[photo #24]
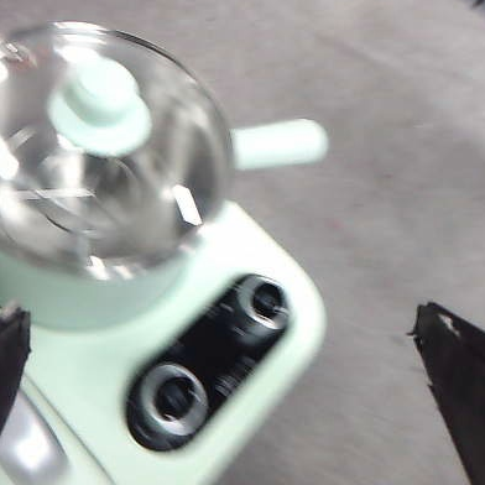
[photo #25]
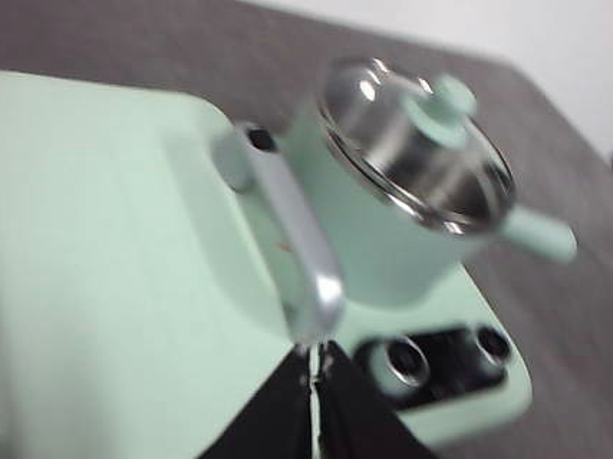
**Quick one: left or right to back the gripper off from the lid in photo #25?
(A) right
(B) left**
(B)

